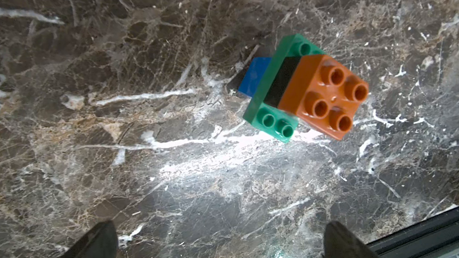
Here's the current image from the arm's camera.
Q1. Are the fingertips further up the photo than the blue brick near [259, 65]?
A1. No

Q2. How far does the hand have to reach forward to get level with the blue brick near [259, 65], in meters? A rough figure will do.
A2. 0.12 m

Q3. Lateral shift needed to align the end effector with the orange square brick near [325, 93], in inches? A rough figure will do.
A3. Right by 2 in

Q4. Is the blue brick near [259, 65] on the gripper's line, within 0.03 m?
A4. No

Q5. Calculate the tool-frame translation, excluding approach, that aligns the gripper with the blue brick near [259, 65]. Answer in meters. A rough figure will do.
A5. Right by 0.03 m, up by 0.03 m

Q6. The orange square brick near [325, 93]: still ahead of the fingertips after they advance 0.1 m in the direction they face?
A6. No

